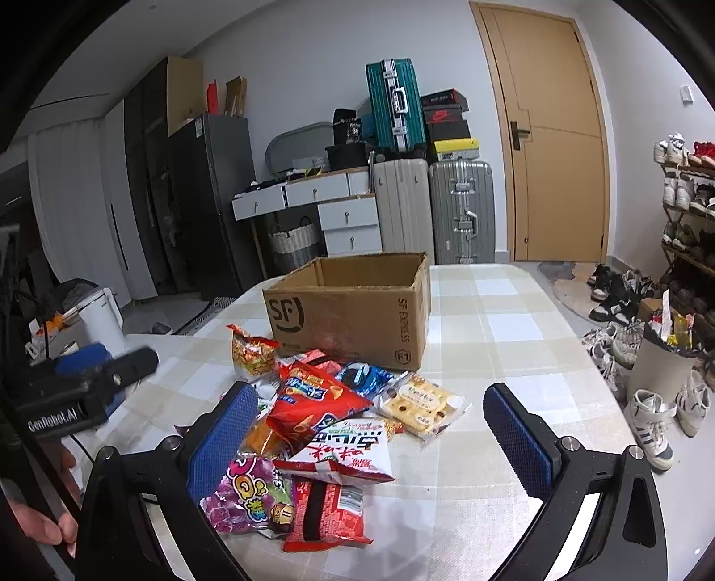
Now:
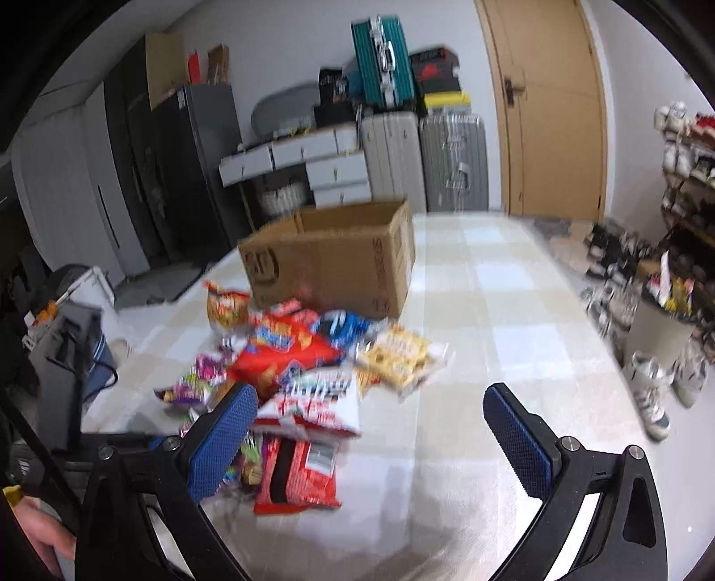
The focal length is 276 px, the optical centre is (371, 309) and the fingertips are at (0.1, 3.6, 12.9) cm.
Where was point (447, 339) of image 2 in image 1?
[463, 389]
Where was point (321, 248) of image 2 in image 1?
[348, 302]
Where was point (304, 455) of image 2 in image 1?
[336, 497]
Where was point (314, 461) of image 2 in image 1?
[345, 502]
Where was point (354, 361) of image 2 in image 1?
[378, 410]
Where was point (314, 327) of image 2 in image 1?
[339, 376]
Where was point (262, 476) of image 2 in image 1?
[294, 516]
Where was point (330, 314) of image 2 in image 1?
[354, 365]
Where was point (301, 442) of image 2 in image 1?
[332, 485]
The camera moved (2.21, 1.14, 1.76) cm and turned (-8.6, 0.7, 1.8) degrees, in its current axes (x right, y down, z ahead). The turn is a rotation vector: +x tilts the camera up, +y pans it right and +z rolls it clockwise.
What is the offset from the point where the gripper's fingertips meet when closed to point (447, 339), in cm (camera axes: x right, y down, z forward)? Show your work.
In image 1: (463, 389)
Lens distortion: too large to triangulate
Depth ≈ 27.2 cm
Right of the camera ≈ 7.7 cm
Down from the camera ≈ 3.0 cm
Offset = (right, down, depth) − fingertips = (7.7, 3.0, 27.2) − (0.1, 3.6, 12.9) = (7.6, -0.6, 14.3) cm
Would closing now pinch that exact spot? no
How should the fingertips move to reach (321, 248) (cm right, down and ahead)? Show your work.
In image 1: (348, 302)
Lens distortion: too large to triangulate
Depth ≈ 27.4 cm
Right of the camera ≈ -5.0 cm
Down from the camera ≈ -6.3 cm
Offset = (right, down, depth) − fingertips = (-5.0, -6.3, 27.4) − (0.1, 3.6, 12.9) = (-5.1, -9.9, 14.5) cm
Would closing now pinch that exact spot? no
